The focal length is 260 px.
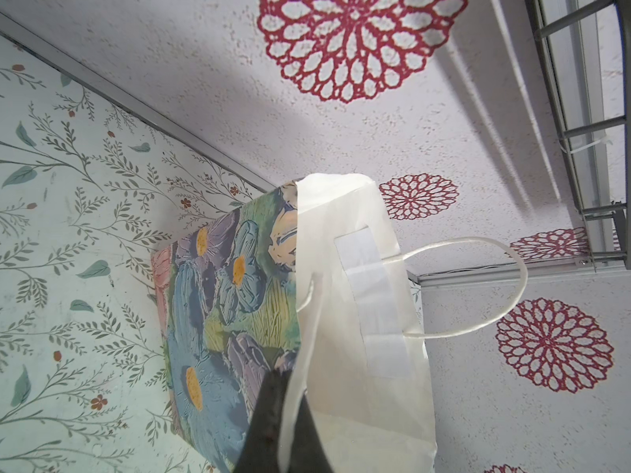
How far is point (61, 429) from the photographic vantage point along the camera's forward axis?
23.4 centimetres

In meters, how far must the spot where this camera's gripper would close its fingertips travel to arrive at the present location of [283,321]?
0.042

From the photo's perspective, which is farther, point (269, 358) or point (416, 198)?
point (416, 198)

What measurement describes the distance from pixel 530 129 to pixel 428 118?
0.140 meters

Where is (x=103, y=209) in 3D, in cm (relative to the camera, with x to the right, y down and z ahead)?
(-25.9, -3.0, 29.5)

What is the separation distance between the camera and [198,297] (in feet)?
0.712

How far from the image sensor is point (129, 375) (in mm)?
285

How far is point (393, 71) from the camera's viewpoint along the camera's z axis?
0.336 metres

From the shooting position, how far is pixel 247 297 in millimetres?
163

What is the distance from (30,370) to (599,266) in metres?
1.092

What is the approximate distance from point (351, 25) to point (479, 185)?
374 mm

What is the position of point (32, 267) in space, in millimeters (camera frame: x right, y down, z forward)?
(-289, 30, 238)

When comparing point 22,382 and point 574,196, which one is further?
point 574,196

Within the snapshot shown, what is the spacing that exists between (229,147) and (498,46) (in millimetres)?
383

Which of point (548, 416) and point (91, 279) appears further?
point (548, 416)

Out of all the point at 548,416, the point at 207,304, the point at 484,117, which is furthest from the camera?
the point at 548,416

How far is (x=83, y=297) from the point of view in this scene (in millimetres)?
265

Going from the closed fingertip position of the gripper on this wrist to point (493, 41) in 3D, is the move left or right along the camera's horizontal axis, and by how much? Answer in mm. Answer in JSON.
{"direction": "right", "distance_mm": 198}

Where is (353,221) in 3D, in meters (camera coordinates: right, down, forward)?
(0.032, -0.013, 0.238)

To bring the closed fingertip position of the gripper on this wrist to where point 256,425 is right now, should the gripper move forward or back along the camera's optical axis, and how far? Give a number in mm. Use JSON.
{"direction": "back", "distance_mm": 27}

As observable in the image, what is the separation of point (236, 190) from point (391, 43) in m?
0.293

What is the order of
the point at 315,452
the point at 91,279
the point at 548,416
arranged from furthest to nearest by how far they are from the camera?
the point at 548,416 → the point at 91,279 → the point at 315,452

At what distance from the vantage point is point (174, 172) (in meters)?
0.371

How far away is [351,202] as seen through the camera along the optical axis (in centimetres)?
22.9

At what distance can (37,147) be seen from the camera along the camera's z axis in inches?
10.17

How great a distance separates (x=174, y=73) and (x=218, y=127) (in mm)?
96

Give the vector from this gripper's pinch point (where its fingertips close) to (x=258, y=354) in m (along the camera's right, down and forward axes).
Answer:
(-0.023, 0.015, 0.057)
